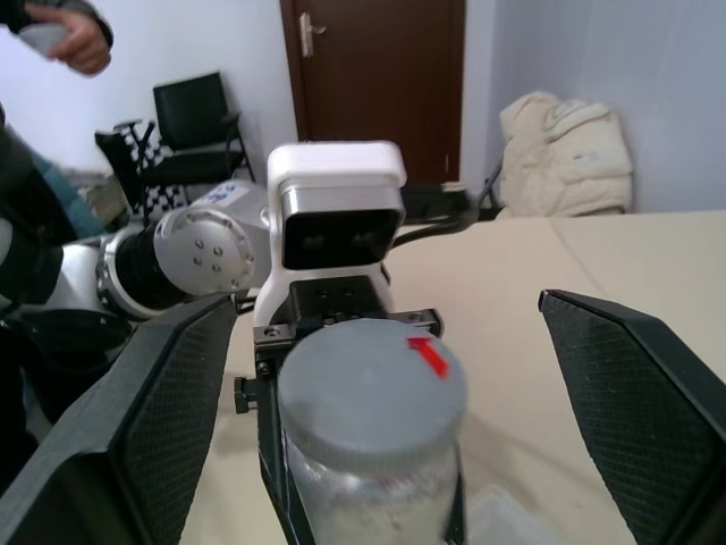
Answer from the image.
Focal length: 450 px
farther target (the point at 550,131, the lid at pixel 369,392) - The point at 550,131
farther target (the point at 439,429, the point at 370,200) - The point at 370,200
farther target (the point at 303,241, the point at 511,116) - The point at 511,116
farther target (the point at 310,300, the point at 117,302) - The point at 117,302
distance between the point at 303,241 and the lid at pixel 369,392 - 8 cm
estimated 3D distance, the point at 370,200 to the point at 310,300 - 5 cm
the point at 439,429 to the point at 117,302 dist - 27 cm
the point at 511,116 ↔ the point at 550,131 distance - 20 cm
